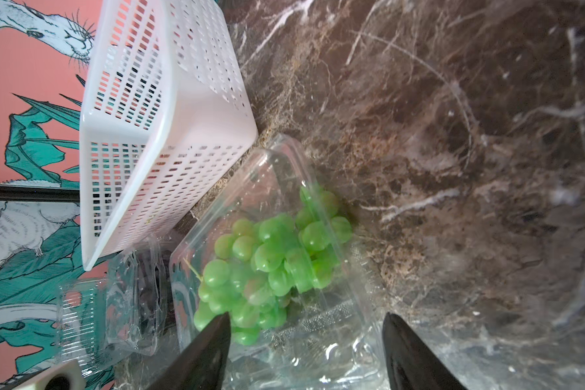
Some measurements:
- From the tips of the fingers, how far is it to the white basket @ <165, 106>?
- Around 140 mm
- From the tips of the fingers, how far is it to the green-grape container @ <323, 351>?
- Around 109 mm
